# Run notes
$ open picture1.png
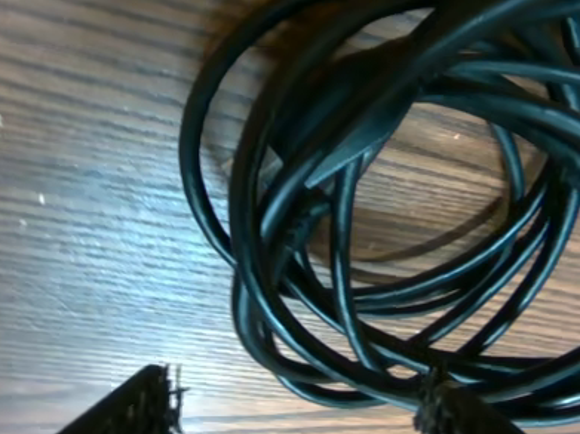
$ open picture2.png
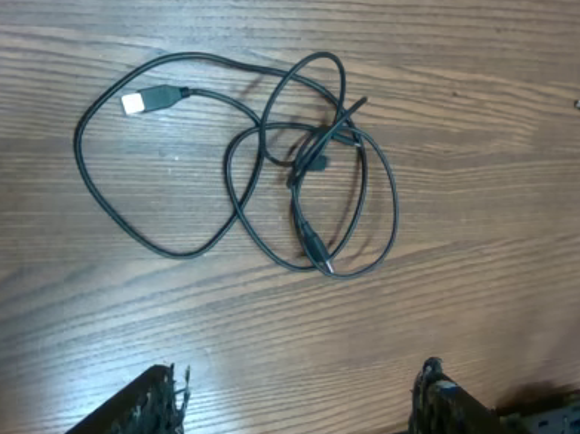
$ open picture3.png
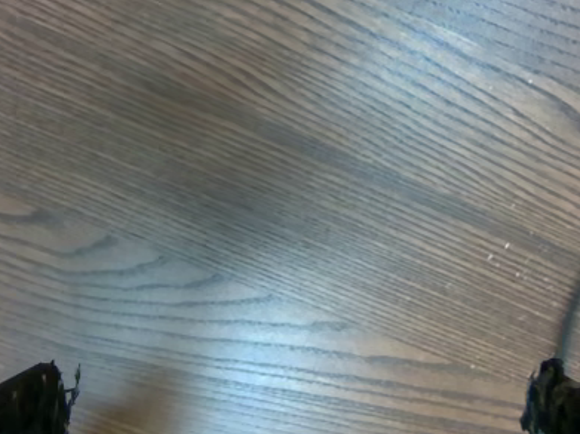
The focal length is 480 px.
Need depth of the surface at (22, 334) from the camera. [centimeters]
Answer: 28.7 cm
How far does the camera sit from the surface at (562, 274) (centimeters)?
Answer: 26.8 cm
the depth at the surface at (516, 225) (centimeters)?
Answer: 25.9 cm
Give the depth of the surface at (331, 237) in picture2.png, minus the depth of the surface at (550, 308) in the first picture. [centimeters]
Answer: 25.8 cm
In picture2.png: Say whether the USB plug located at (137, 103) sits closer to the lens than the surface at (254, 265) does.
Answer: Yes
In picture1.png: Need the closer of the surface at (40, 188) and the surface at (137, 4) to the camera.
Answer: The surface at (137, 4)
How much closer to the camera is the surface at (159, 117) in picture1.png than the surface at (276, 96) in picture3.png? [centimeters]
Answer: 11.8 cm
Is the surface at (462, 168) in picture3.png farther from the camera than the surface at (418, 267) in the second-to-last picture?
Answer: No
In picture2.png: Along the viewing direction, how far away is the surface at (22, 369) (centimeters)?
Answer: 35.7 cm
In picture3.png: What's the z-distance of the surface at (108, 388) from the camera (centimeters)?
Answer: 29.9 cm
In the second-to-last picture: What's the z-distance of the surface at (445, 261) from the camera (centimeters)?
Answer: 48.1 cm
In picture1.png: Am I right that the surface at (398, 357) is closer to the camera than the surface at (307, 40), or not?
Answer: No
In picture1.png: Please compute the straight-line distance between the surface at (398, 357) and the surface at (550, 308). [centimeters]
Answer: 7.9 cm
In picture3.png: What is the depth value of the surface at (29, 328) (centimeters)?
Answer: 28.6 cm
